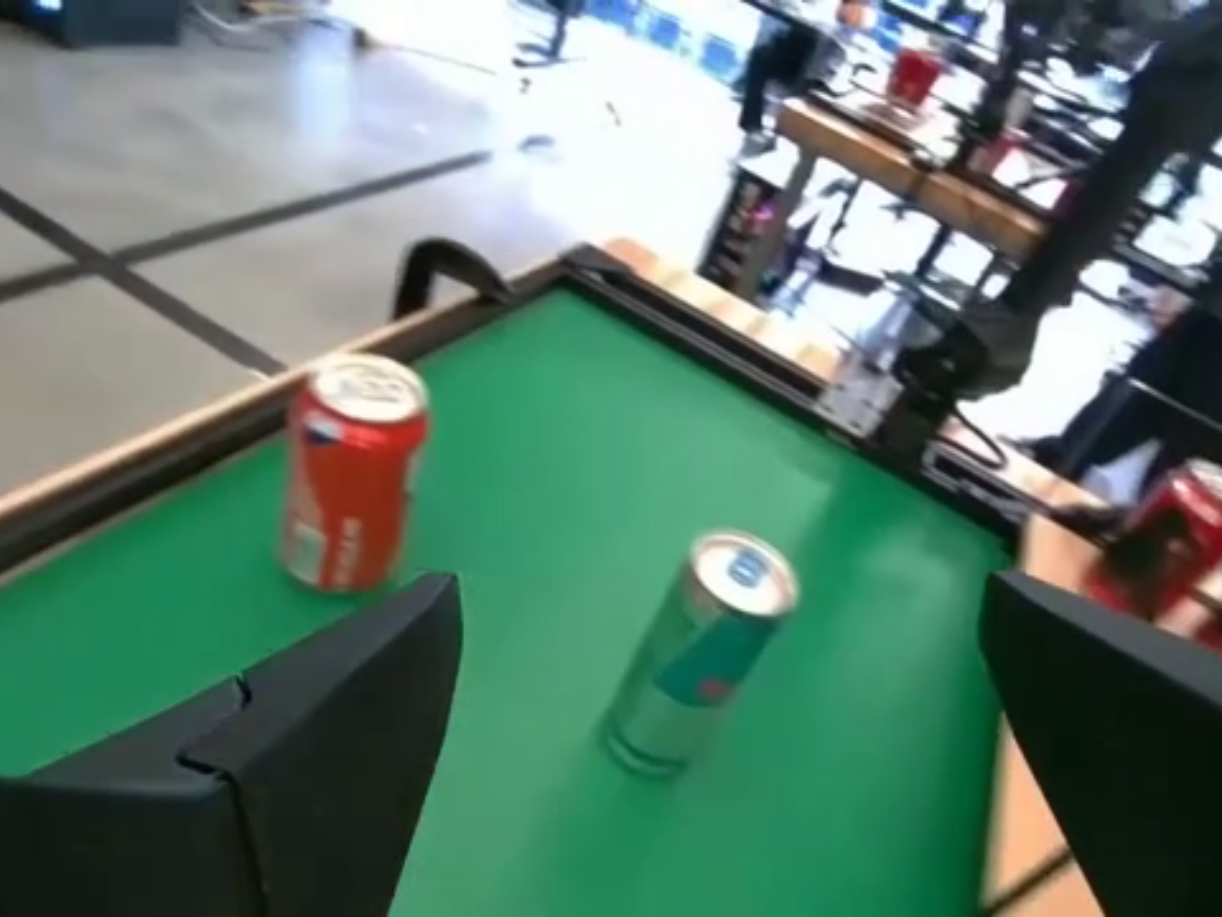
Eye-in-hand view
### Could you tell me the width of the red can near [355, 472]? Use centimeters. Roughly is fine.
Around 6 cm.

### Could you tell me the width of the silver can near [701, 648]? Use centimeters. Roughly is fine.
Around 5 cm.

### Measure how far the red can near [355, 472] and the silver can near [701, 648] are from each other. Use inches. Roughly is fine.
Around 7 in.

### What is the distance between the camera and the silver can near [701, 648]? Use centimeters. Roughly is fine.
Around 37 cm.

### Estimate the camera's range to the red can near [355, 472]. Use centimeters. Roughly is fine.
Around 39 cm.

